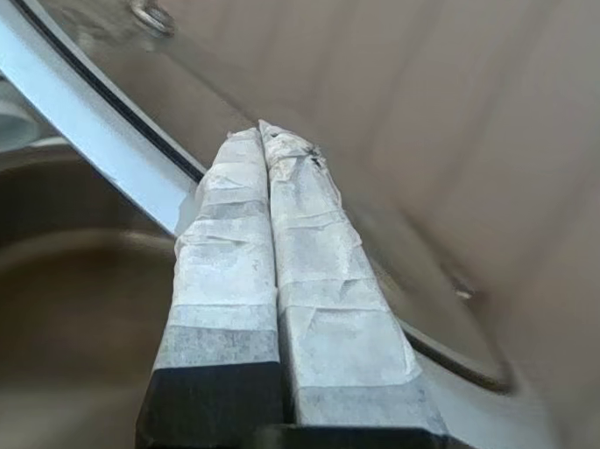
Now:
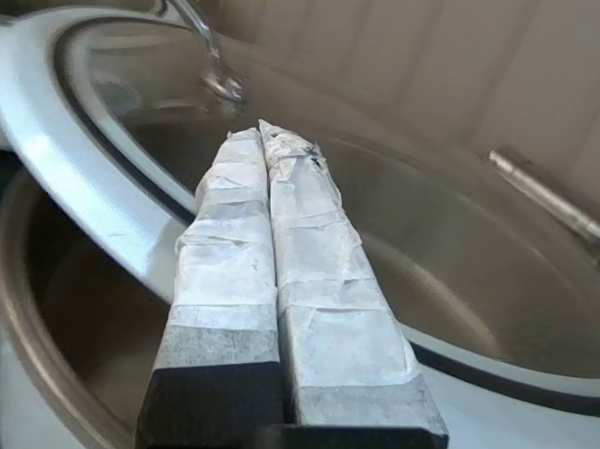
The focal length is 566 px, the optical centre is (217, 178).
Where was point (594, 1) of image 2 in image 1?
[455, 67]
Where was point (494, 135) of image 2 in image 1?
[372, 183]
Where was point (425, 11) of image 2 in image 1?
[317, 60]
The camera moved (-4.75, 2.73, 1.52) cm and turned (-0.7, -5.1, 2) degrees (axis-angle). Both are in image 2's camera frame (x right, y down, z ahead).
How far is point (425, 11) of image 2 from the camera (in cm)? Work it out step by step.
In image 1: (317, 60)
Lens distortion: small
With the camera's turn undone = (317, 60) rotated by (0.7, 5.1, -2) degrees = (366, 46)
Disparity in x = 366 − 425 = -59 px
Pixels from centre = 366 − 217 = 149 px
Depth = (focal length × move right − pixels from centre × move ahead) / disparity = (566 × (-4.75) − 149 × 1.52) / (-59) = (-2688.5 − 226.48) / (-59) = -2914.98 / (-59) = 49.4 cm
